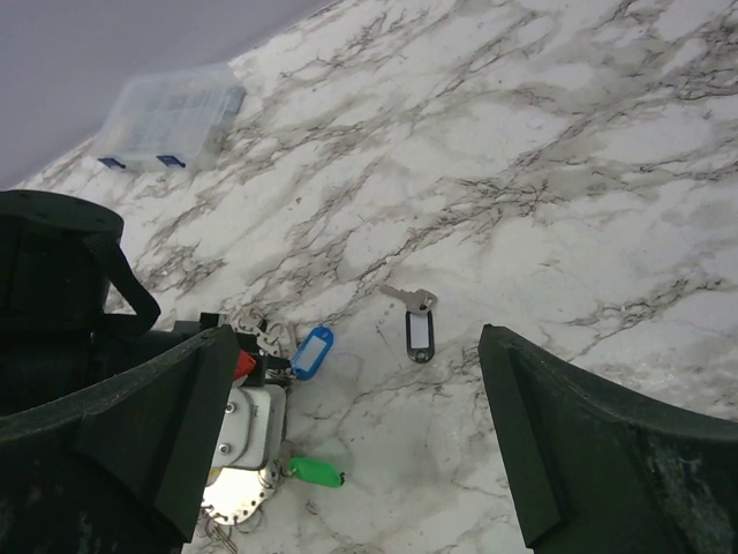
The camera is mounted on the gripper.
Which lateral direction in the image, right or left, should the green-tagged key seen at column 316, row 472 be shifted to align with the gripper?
right
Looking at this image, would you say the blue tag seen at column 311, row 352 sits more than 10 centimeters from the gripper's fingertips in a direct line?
yes
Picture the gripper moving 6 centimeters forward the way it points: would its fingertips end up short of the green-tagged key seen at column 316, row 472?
no
